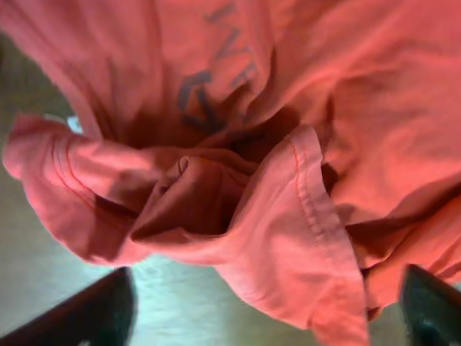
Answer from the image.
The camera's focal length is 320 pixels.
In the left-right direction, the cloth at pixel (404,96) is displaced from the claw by 8 centimeters right.
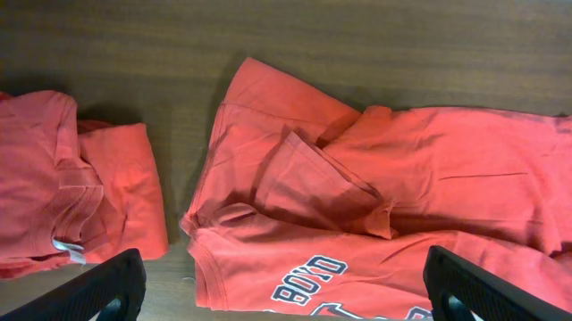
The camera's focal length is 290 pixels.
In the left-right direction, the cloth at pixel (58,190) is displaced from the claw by 27 centimeters left.
